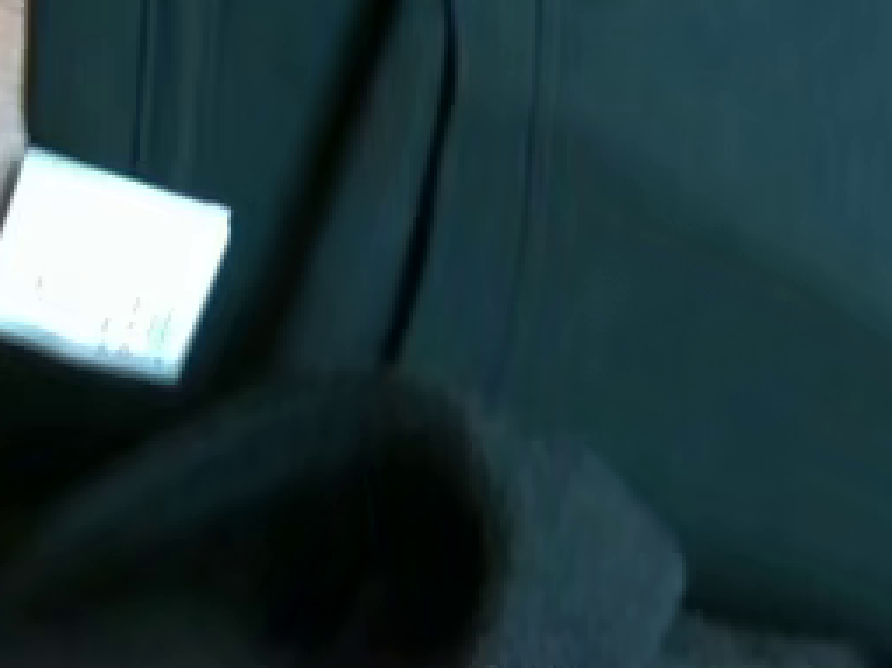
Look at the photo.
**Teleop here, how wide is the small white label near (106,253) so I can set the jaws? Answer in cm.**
3.3 cm

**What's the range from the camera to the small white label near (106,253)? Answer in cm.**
18.2 cm

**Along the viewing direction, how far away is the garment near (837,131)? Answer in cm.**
22.5 cm

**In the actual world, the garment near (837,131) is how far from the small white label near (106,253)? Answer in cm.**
14.5 cm

